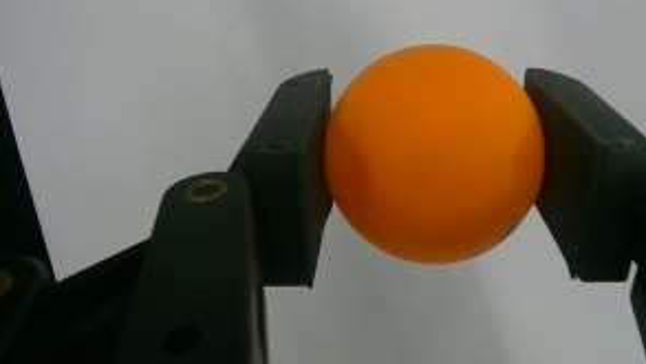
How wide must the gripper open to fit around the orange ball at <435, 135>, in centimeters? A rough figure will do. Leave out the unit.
4
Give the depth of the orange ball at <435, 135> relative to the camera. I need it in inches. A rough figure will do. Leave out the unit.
3
